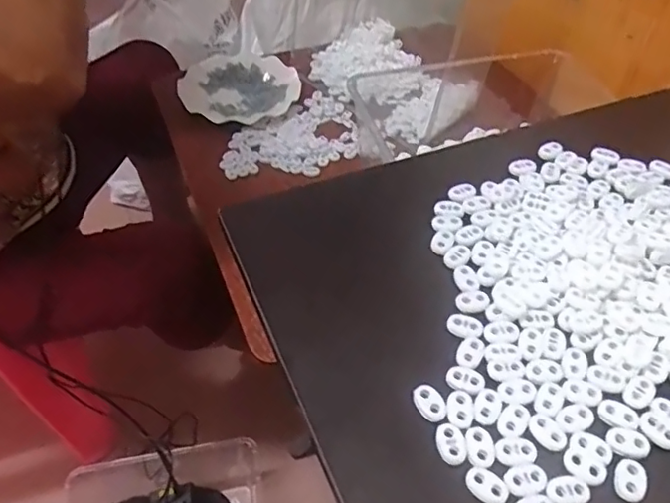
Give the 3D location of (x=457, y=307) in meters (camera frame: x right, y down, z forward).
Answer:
(0.081, 0.037, 0.379)

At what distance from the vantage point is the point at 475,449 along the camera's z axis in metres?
0.316

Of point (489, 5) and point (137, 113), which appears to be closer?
point (489, 5)

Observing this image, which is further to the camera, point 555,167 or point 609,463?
point 555,167

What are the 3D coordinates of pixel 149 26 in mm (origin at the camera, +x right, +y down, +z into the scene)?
(-383, -466, 1191)

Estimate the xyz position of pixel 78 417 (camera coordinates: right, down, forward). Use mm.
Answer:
(-512, 330, 1147)

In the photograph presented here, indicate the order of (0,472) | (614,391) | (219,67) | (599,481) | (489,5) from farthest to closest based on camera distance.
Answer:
(0,472) > (219,67) > (489,5) > (614,391) > (599,481)

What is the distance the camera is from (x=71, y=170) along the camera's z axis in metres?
0.894

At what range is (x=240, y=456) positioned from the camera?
3.410ft

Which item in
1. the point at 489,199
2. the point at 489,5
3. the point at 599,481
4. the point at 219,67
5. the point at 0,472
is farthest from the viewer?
the point at 0,472

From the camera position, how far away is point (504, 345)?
0.360 meters

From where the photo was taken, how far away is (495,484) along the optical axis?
304mm

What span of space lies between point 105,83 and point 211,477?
72.6 cm

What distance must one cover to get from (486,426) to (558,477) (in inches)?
1.72

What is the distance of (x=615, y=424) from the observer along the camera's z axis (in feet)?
1.074

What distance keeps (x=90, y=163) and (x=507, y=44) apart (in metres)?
0.751

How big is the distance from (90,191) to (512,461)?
99.7cm

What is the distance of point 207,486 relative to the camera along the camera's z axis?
3.322ft

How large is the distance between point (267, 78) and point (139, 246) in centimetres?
34.7

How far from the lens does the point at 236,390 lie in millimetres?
1294

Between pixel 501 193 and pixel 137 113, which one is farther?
pixel 137 113

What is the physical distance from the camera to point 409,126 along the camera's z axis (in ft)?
2.820

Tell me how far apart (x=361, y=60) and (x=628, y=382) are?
29.03 inches
